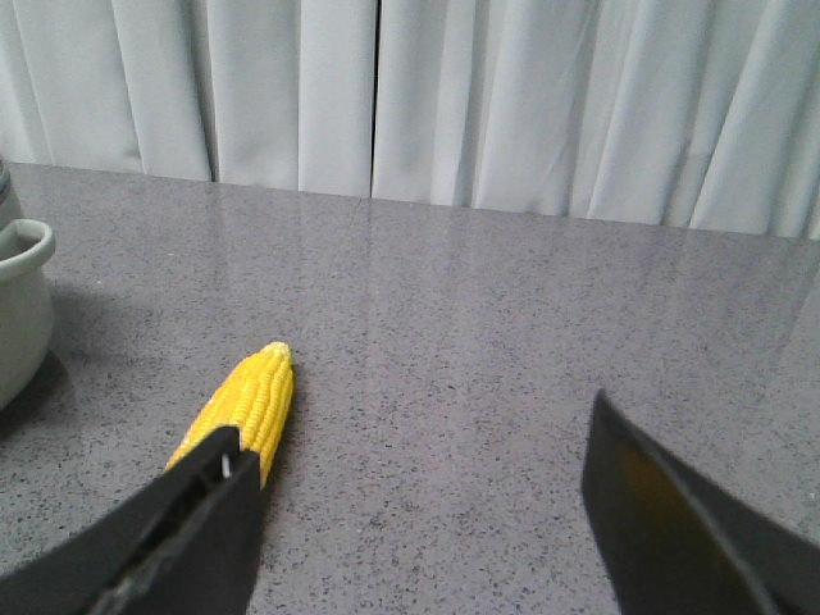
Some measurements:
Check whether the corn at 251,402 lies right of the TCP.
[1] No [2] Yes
1
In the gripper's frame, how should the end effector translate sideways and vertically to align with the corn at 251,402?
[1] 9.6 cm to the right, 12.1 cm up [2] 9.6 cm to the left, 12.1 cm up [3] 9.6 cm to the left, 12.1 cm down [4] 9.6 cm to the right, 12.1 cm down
3
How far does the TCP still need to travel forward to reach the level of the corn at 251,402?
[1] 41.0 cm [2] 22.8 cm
2
